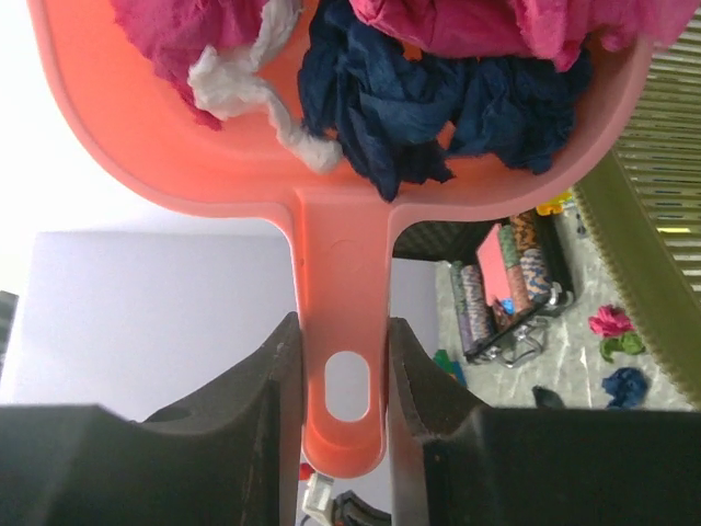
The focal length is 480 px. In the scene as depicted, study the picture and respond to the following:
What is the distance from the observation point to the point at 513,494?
3.0 cm

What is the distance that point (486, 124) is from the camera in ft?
0.373

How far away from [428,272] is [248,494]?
1.101m

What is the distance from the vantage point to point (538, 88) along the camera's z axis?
112 mm

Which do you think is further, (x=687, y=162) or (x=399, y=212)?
(x=687, y=162)

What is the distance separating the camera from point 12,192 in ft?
3.123

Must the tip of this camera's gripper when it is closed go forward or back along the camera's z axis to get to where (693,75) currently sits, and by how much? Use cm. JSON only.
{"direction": "forward", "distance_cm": 3.2}

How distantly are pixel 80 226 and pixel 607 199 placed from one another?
3.761 ft

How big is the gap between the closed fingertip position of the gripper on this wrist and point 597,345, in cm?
51.4

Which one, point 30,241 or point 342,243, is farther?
point 30,241

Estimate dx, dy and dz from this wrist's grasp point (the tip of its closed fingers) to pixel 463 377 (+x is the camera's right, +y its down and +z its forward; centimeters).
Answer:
(22.5, 20.9, 78.5)

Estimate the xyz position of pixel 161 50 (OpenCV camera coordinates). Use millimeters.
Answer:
(-47, -53, 119)

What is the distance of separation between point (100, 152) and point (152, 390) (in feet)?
3.202

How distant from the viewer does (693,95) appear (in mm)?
178

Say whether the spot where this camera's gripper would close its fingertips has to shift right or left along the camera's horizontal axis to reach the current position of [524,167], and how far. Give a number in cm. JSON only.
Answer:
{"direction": "right", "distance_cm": 4.5}

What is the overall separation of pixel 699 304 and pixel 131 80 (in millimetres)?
164

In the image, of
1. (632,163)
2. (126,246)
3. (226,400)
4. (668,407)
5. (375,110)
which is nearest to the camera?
(226,400)

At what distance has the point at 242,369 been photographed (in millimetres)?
98

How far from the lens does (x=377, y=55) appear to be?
11.1cm

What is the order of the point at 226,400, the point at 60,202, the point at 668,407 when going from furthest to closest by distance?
the point at 60,202, the point at 668,407, the point at 226,400

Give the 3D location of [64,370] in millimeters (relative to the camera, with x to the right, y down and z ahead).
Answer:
(-582, 219, 985)

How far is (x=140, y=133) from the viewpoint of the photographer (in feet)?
0.417

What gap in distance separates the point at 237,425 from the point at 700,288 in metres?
0.132

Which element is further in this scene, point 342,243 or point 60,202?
point 60,202

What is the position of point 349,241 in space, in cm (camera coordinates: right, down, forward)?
(0.0, -0.6, 12.4)

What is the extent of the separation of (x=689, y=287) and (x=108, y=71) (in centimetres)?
16.6

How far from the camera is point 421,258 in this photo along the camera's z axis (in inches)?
37.07
